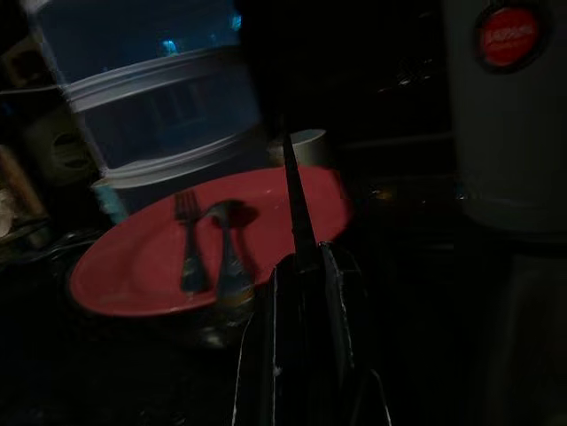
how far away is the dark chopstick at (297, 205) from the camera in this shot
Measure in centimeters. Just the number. 13.9
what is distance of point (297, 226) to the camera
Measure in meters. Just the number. 0.123
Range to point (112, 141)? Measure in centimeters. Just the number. 46.3
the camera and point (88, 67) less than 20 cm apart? No
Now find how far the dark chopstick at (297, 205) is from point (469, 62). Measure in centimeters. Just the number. 22.7
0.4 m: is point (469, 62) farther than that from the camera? No
